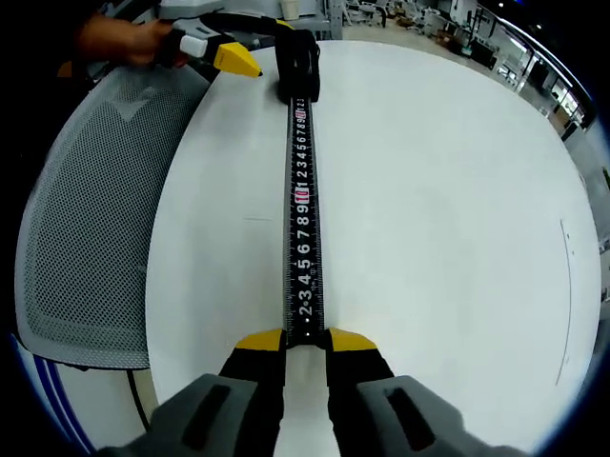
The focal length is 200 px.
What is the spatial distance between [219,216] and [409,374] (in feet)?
0.650

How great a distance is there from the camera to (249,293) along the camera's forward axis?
0.138 m

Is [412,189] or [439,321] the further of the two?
[412,189]

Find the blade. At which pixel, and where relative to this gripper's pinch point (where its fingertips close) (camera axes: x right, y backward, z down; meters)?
(303,210), offset (-0.007, -0.016, -0.079)

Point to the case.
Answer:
[297, 59]

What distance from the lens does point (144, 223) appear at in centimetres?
17.8

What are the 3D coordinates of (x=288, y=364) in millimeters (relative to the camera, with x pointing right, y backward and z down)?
(-14, -120, 90)

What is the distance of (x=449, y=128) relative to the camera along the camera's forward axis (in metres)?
0.175

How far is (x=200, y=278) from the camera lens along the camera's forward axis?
144mm

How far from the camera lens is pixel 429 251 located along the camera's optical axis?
5.33 inches

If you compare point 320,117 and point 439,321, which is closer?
point 439,321

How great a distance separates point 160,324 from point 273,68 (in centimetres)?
38.0

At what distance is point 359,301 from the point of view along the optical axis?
0.130 metres

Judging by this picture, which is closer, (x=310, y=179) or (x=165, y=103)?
(x=310, y=179)

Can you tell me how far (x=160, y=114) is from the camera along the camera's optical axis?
0.191 meters

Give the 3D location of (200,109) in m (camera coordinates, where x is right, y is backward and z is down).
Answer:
(-0.159, -0.223, -0.187)

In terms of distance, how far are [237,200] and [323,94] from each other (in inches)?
6.58

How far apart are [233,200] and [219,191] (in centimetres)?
2.0

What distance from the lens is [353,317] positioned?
127 mm
